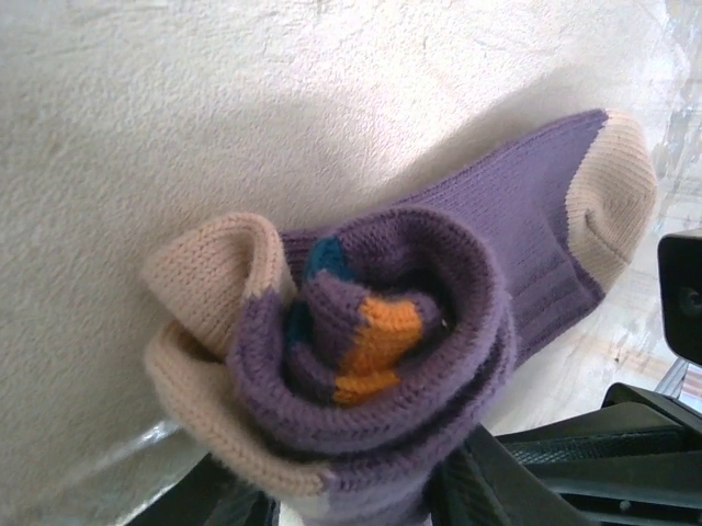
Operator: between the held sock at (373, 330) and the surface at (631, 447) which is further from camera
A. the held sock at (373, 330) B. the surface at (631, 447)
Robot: B. the surface at (631, 447)
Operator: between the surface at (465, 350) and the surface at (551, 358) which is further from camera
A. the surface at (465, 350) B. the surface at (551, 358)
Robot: B. the surface at (551, 358)
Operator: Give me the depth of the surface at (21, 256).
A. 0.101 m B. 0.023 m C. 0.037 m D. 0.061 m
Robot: D. 0.061 m
